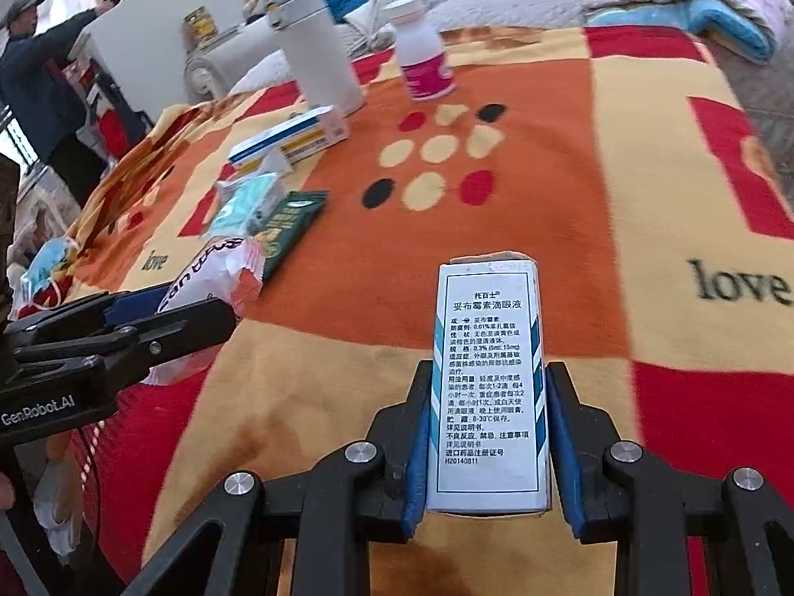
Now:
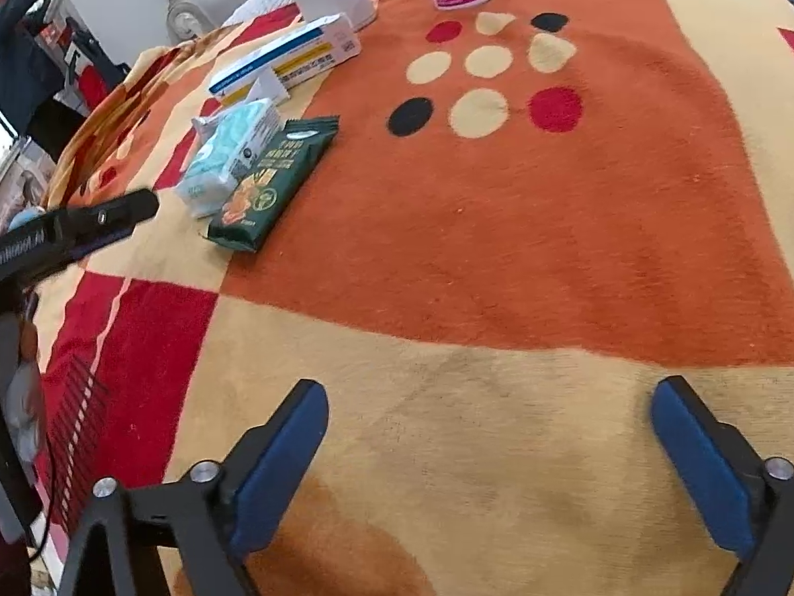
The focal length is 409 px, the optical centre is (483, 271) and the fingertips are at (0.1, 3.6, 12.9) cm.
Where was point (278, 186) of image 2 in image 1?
[281, 241]
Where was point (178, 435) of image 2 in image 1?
[193, 414]
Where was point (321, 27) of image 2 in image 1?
[317, 116]
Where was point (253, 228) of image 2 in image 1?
[261, 270]
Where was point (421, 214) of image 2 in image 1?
[375, 263]
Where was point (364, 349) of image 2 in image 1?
[330, 350]
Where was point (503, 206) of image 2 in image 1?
[428, 259]
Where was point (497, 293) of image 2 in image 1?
[416, 313]
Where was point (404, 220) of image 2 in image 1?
[364, 267]
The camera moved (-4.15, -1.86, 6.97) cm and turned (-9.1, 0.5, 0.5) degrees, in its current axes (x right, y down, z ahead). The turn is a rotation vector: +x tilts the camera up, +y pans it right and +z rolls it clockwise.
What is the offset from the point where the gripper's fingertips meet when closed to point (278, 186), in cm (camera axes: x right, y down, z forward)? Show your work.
Match in image 1: (281, 241)
Lens distortion: too large to triangulate
Depth by eye ≈ 19.3 cm
Right of the camera ≈ -10.8 cm
Down from the camera ≈ -4.5 cm
Offset = (right, down, depth) - fingertips = (-10.8, -4.5, 19.3) - (0.1, 3.6, 12.9) = (-10.9, -8.1, 6.4) cm
Would closing now pinch that exact spot? no
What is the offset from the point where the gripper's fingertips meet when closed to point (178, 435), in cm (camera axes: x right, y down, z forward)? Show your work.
Match in image 1: (193, 414)
Lens distortion: large, but it mostly cancels out here
With the camera's turn undone = (193, 414) rotated by (9.1, -0.5, -0.5) degrees = (201, 347)
Parallax in y = 347 - 435 = -88 px
Pixels from centre = 347 - 271 = 76 px
Depth = (focal length × move down - pixels from centre × move ahead) / parallax = (409 × (-1.86) - 76 × 6.97) / (-88) = (-760.74 - 529.72) / (-88) = -1290.46 / (-88) = 14.7 cm
Right of the camera ≈ -15.0 cm
Down from the camera ≈ 8.0 cm
Offset = (right, down, depth) - fingertips = (-15.0, 8.0, 14.7) - (0.1, 3.6, 12.9) = (-15.1, 4.4, 1.8) cm
Would closing now pinch that exact spot? no
